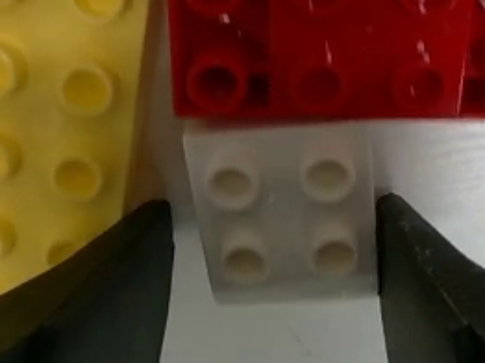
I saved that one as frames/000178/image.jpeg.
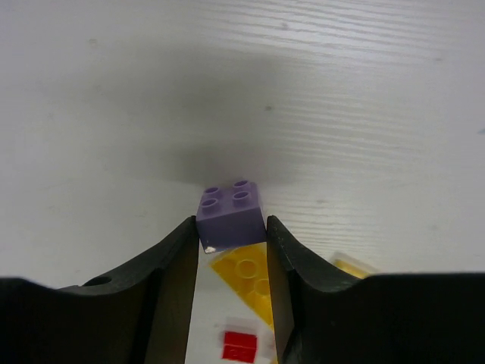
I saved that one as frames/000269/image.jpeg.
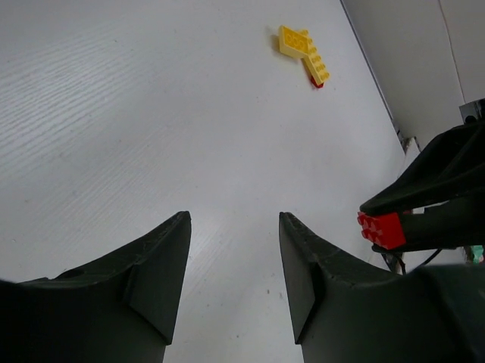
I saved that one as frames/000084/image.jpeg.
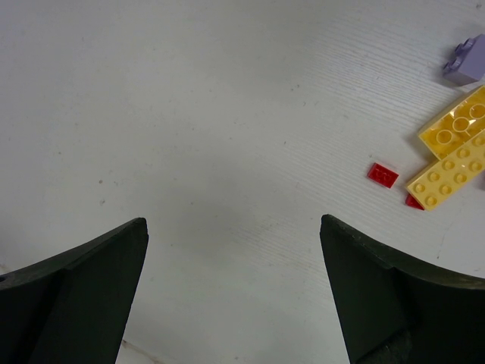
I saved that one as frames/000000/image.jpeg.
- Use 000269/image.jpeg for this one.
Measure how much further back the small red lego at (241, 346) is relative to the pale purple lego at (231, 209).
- ~6.7 centimeters
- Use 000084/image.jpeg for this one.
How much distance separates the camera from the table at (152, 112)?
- ~31.3 centimeters
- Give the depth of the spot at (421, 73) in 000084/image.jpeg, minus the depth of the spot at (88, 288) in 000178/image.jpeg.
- 60.5 centimeters
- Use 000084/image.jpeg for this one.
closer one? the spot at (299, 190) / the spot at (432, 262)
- The spot at (299, 190)
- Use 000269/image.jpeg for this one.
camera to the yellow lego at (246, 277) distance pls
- ~16.5 centimeters
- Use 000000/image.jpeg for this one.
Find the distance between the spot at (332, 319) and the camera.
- ~34.1 centimeters
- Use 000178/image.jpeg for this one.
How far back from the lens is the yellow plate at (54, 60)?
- ~12.1 centimeters
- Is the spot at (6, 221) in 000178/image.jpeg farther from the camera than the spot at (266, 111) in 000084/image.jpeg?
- No
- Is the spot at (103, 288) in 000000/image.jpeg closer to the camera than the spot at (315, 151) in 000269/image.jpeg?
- Yes
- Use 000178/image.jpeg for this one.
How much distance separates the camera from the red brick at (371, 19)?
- ~11.2 centimeters
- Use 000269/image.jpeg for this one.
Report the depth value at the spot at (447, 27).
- ~13.5 centimeters
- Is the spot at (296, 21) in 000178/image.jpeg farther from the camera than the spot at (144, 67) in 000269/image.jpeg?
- No
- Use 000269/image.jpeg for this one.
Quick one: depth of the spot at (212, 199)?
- ~15.2 centimeters
